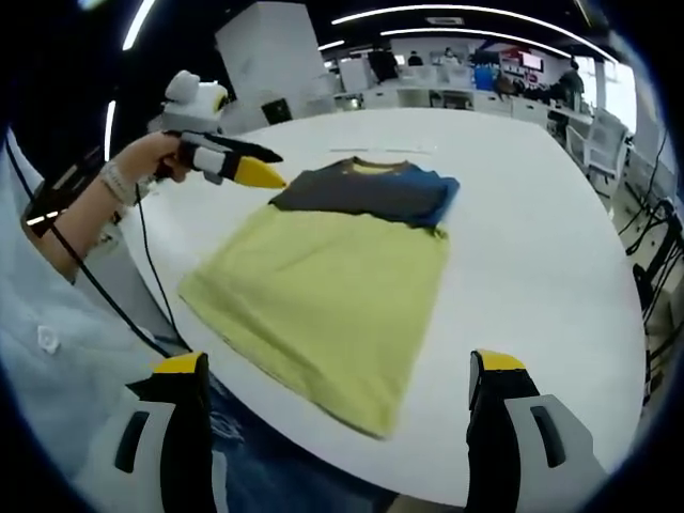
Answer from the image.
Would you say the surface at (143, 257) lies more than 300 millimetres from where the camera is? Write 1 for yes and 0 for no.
1
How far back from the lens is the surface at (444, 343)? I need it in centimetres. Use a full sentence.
In camera coordinates, the surface at (444, 343) has a depth of 18.1 centimetres.
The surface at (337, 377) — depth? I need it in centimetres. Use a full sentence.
The surface at (337, 377) is at a depth of 18.1 centimetres.
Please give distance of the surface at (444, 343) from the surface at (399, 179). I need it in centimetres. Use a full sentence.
distance from the surface at (444, 343) to the surface at (399, 179) is roughly 30.2 centimetres
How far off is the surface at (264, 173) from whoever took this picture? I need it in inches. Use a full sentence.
The surface at (264, 173) has a depth from the camera of 7.6 inches.
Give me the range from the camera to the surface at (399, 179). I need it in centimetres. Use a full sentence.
The distance between the lens and the surface at (399, 179) is 38.6 centimetres.
